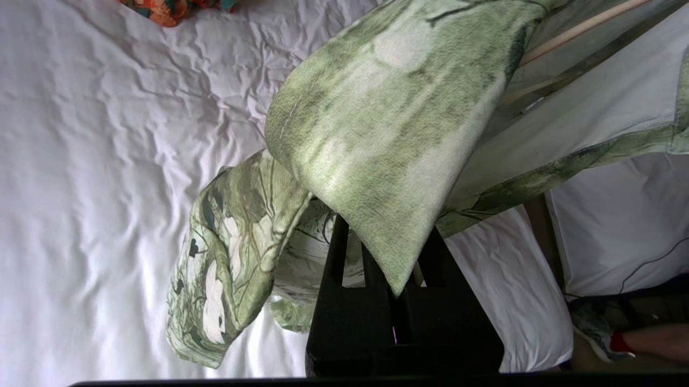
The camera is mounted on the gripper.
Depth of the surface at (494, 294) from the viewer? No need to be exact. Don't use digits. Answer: seventy-five centimetres
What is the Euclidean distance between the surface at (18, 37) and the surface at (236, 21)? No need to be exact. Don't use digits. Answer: thirty-eight centimetres
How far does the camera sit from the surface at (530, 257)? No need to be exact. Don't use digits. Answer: eighty-three centimetres
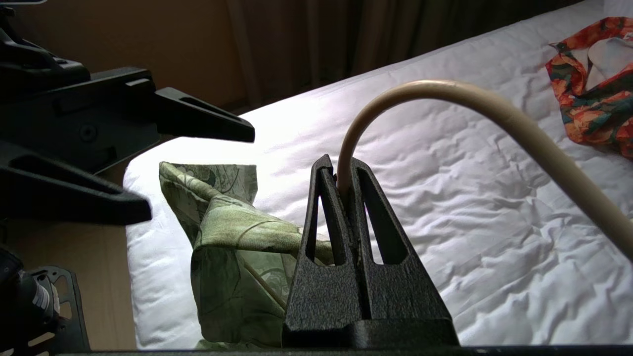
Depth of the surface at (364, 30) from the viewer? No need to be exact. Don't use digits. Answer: one hundred forty-eight centimetres
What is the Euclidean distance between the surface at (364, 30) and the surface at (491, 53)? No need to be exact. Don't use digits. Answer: seventy-seven centimetres
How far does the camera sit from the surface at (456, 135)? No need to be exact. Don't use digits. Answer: sixty-nine centimetres
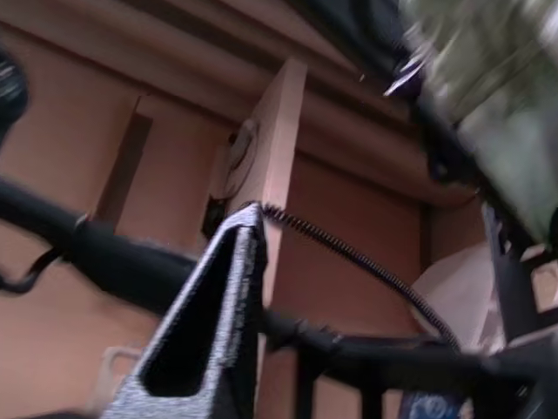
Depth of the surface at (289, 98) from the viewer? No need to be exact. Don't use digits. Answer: one hundred forty-four centimetres
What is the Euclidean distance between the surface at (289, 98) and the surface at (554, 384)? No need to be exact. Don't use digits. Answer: one hundred twenty-three centimetres
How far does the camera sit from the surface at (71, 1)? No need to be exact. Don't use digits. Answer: one hundred fifty-seven centimetres
